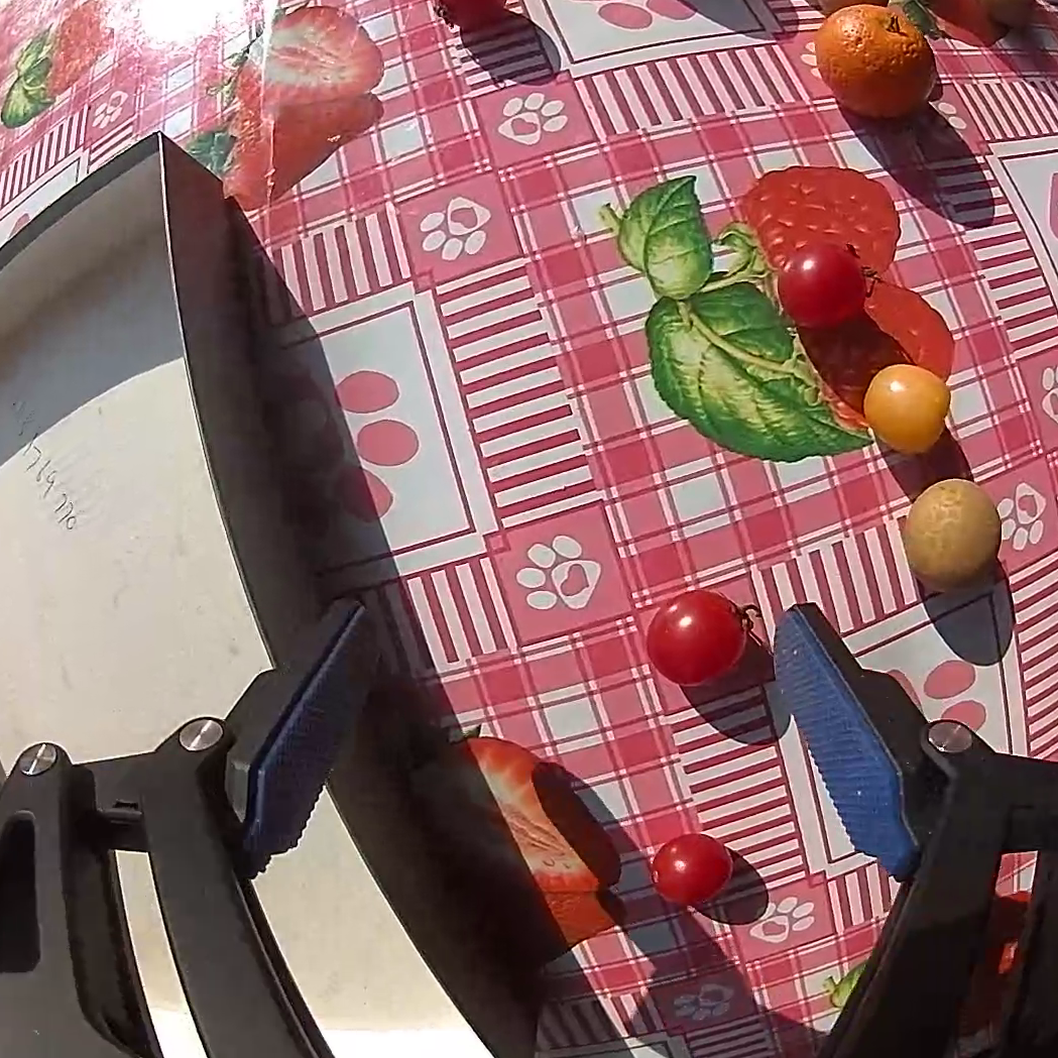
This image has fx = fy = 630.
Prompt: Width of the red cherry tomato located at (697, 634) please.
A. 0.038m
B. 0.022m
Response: B

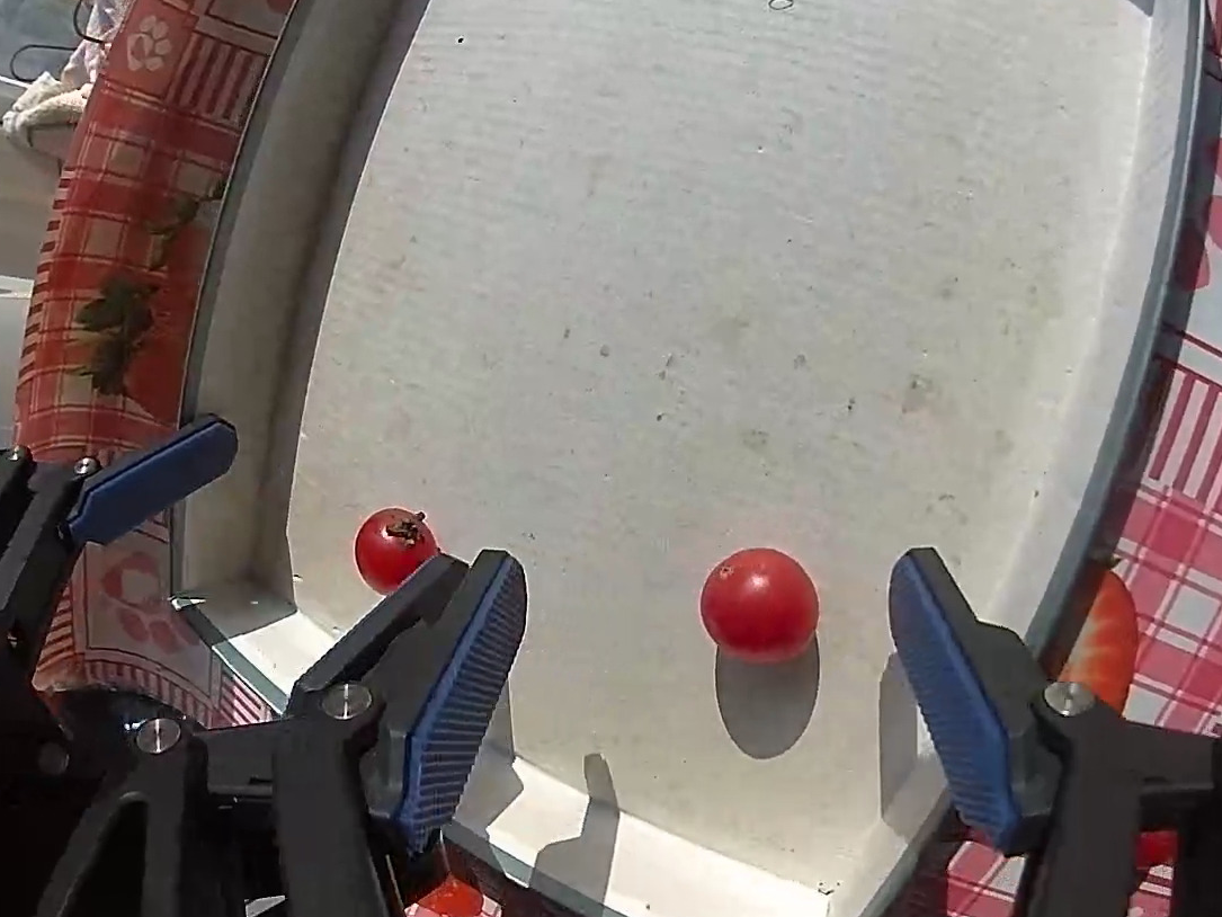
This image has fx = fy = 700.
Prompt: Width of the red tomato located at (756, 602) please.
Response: 0.022m

